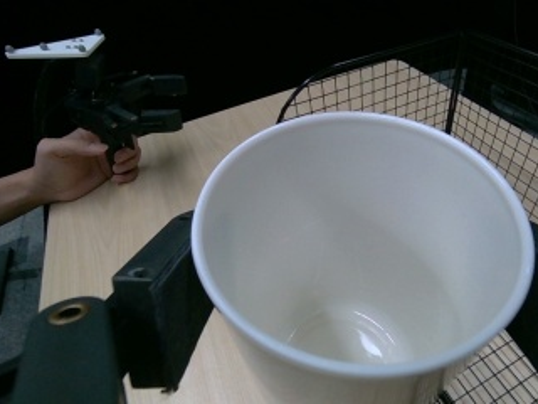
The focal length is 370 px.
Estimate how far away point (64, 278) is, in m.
0.379
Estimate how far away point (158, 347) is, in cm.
6.5
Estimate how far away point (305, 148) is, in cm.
9.0
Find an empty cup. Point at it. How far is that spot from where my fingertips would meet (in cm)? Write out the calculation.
Where the fingertips would meet: at (341, 223), depth: about 11.2 cm
Empty cup: at (360, 253), depth: about 11.9 cm
Forward = object depth - fingertip depth = 11.9 - 11.2 = 0.7 cm
Right of the fingertips: about 0.7 cm
Down from the fingertips: about 1.0 cm
Straight-line distance = sqrt(forward^2 + right^2 + down^2) = sqrt(0.7^2 + 0.7^2 + 1.0^2) = 1.4 cm
